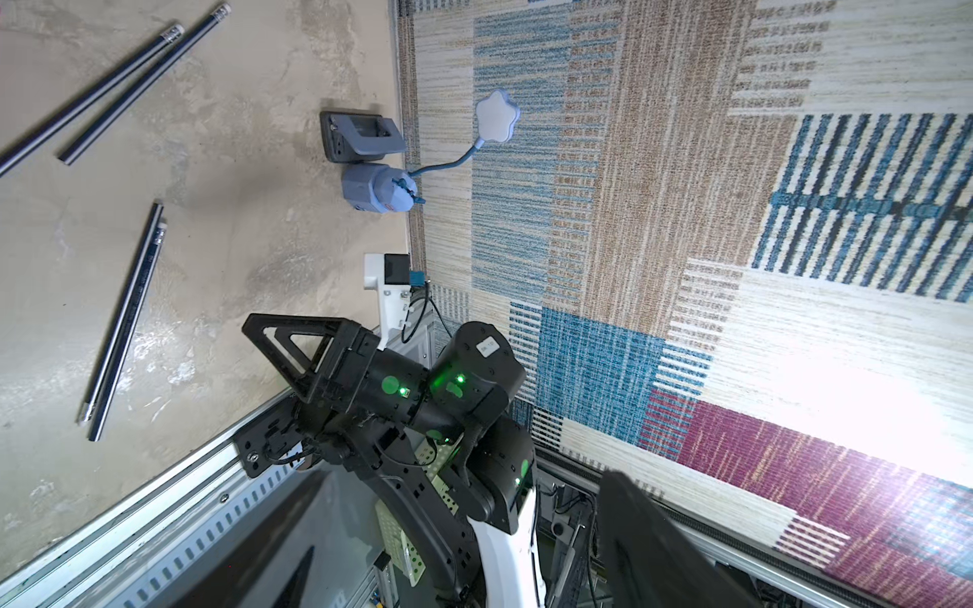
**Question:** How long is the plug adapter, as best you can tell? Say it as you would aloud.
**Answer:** Ten centimetres

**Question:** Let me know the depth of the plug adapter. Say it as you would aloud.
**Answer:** Forty-four centimetres

